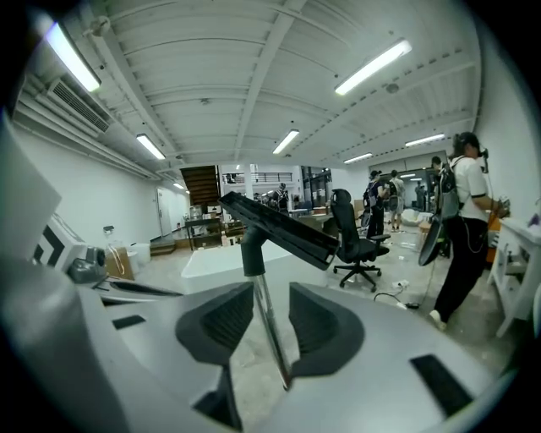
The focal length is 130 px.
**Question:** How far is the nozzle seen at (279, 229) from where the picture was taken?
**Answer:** 0.21 m

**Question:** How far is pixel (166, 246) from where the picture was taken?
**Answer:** 3.15 m

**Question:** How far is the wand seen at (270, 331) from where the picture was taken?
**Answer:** 0.20 m

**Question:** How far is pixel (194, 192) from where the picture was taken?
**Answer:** 4.46 m

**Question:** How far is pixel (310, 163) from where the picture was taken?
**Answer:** 4.80 m

